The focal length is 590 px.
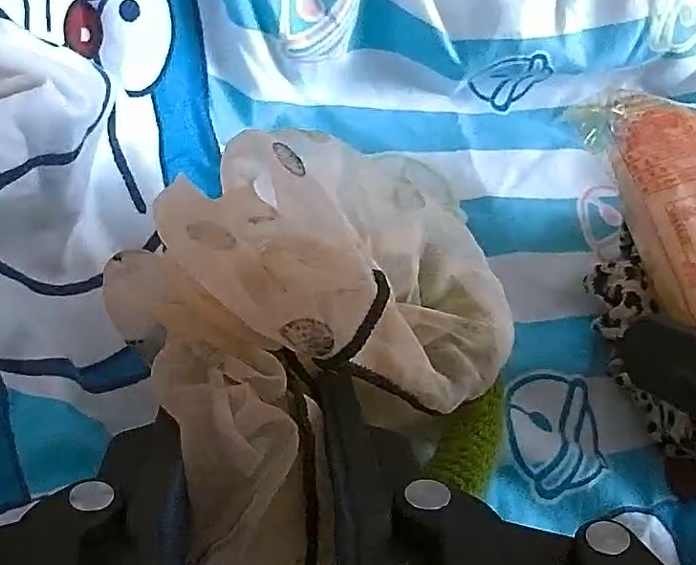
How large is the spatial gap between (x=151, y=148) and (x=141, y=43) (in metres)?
0.033

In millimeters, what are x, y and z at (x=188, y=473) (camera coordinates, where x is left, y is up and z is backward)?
(25, -31, -90)

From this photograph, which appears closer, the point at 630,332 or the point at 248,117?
the point at 630,332

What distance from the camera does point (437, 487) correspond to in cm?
8.4

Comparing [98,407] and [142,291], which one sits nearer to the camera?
[142,291]

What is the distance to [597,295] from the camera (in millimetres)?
175

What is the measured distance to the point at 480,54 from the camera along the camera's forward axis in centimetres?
19.3

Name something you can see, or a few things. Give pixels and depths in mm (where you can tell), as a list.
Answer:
- cream mesh pouch [302, 271]
- blue striped Doraemon cloth [370, 33]: 191 mm

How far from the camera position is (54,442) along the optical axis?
0.365 feet

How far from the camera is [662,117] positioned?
15.3 centimetres

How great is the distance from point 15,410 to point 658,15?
0.245 metres

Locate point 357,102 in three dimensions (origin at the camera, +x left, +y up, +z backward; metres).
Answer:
(-0.004, 0.063, -0.203)

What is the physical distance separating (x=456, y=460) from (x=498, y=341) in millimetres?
28

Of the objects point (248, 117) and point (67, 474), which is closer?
point (67, 474)

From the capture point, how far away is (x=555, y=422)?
15.1 centimetres

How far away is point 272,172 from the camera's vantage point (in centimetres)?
11.3

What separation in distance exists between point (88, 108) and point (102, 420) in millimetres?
69

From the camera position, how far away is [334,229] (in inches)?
4.21
